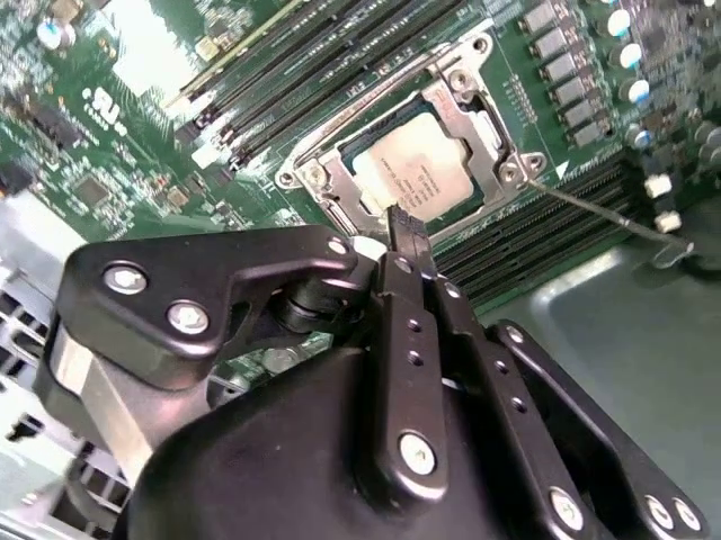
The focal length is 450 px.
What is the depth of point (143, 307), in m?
0.07
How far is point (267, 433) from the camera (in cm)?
6.4
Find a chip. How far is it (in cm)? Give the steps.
Position in the image: (414, 168)
Endpoints: (373, 202), (462, 143)
Apparent size = sqrt((462 - 373)^2 + (202 - 143)^2) = 107 px
Real size: about 4.4 cm
Depth = focal length * real size / apparent size = 450 * 4.4 / 107 = 18.5 cm
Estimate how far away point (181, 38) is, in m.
0.16
